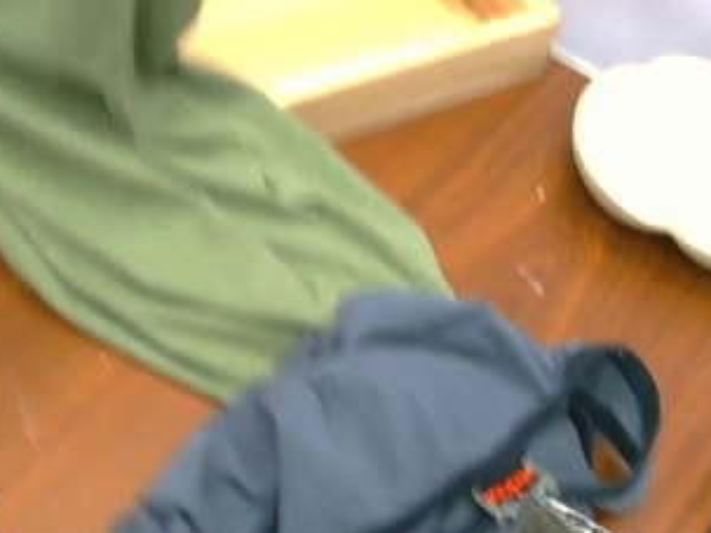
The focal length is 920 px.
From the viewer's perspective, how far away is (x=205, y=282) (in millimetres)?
532

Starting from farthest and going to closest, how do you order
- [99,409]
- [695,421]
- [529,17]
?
[529,17] → [695,421] → [99,409]

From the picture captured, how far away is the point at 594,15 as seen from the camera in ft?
2.709

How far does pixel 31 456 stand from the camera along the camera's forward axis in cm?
48.6

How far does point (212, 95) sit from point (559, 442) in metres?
0.301

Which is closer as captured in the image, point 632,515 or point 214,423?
point 214,423

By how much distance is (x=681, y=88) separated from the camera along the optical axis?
2.426 feet

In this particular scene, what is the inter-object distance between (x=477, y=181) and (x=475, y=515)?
306mm

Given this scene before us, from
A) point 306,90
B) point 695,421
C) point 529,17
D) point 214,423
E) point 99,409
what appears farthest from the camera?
point 529,17

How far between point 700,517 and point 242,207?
32.8cm

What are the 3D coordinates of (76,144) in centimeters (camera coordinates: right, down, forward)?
(-15.7, -6.8, 51.4)

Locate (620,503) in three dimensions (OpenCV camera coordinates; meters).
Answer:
(0.145, 0.130, 0.498)

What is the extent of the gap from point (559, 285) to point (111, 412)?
1.017 ft

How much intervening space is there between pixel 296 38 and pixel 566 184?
0.787ft

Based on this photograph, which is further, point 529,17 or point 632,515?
point 529,17

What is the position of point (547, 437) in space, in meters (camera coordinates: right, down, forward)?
(0.103, 0.092, 0.490)

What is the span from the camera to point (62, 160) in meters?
0.521

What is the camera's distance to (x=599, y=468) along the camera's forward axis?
541mm

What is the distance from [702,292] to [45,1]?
0.463m

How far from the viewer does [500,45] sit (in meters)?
0.720

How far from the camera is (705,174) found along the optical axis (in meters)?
0.689

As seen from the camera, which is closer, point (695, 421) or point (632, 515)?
point (632, 515)

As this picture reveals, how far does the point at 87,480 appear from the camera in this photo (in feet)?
1.584
